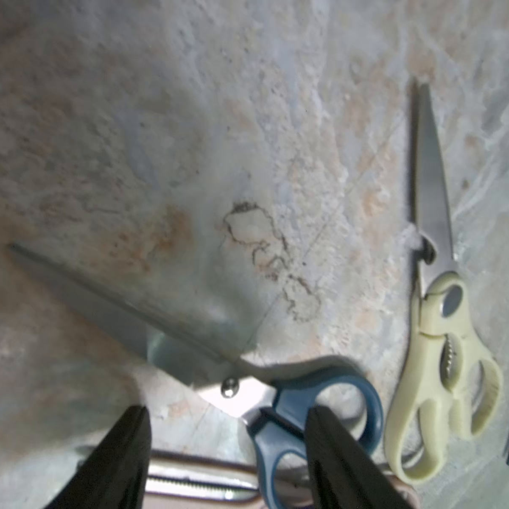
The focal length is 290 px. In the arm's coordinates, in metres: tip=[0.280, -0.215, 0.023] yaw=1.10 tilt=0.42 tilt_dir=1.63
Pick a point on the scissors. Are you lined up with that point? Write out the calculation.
Scissors: pixel (446, 348)
Where the gripper would land: (214, 391)
Offset right in the image ≈ 0.131 m
Offset up in the image ≈ -0.011 m (as if seen from straight overhead; perspective puts the point's pixel above the landing spot)
Image right, in the arm's axes = (cos(yaw), sin(yaw)) = (cos(1.10), sin(1.10)) = (0.454, 0.891)
Image up, in the arm's axes = (-sin(yaw), cos(yaw)) = (-0.891, 0.454)
Move = offset right × image right + offset up × image up = 0.131 × (0.454, 0.891) + (-0.011) × (-0.891, 0.454) = (0.069, 0.112) m
New position = tip + move = (0.280, -0.215) + (0.069, 0.112) = (0.349, -0.103) m
Distance to move = √(0.069² + 0.112²) = 0.132 m
Lined up (within 0.02 m)? 0.132 ≥ 0.02, so no
